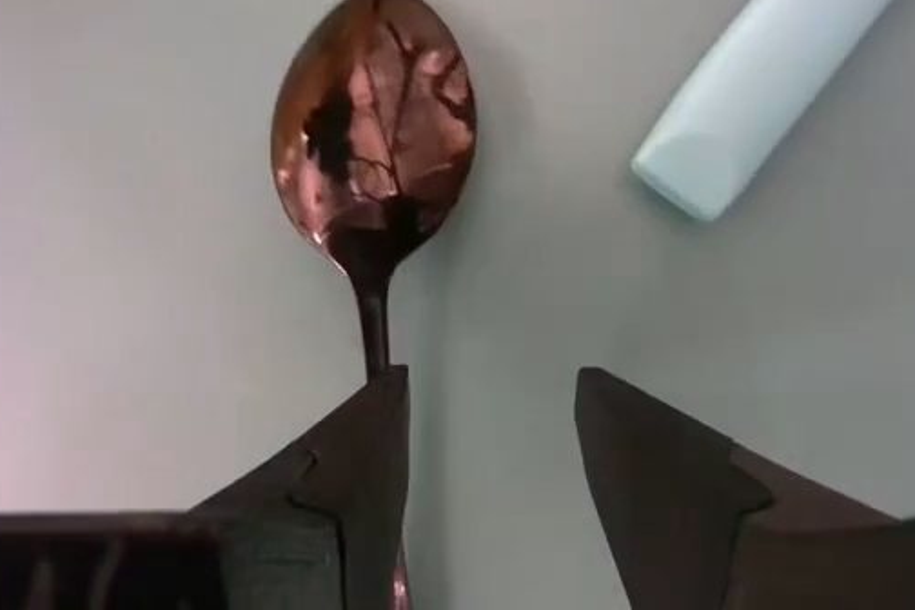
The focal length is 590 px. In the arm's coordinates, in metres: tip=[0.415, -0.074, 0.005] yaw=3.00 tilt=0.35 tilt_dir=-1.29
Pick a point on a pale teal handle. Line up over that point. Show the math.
Pale teal handle: pixel (765, 82)
Going straight down, the gripper lands at: (500, 381)
Gap right in the image ≈ 0.048 m
Gap up in the image ≈ 0.055 m
Image right, in the arm's axes = (cos(yaw), sin(yaw)) = (cos(3.00), sin(3.00)) = (-0.990, 0.141)
Image up, in the arm's axes = (-sin(yaw), cos(yaw)) = (-0.141, -0.990)
Move = gap right · image right + gap up · image up = 0.048 · (-0.990, 0.141) + 0.055 · (-0.141, -0.990) = (-0.055, -0.048) m
Goal = tip + move = (0.415, -0.074) + (-0.055, -0.048) = (0.360, -0.122) m
Length of the move = √((-0.055)² + (-0.048)²) = 0.073 m
Lined up before moving (within 0.02 m)? 0.073 ≥ 0.02, so no
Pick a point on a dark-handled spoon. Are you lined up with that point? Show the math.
Dark-handled spoon: pixel (374, 138)
Going straight down, the gripper lands at: (500, 381)
Gap right in the image ≈ -0.022 m
Gap up in the image ≈ 0.046 m
Image right, in the arm's axes = (cos(yaw), sin(yaw)) = (cos(3.00), sin(3.00)) = (-0.990, 0.141)
Image up, in the arm's axes = (-sin(yaw), cos(yaw)) = (-0.141, -0.990)
Move = gap right · image right + gap up · image up = -0.022 · (-0.990, 0.141) + 0.046 · (-0.141, -0.990) = (0.015, -0.049) m
Goal = tip + move = (0.415, -0.074) + (0.015, -0.049) = (0.430, -0.123) m
Length of the move = √(0.015² + (-0.049)²) = 0.051 m
Lined up (within 0.02 m)? 0.051 ≥ 0.02, so no
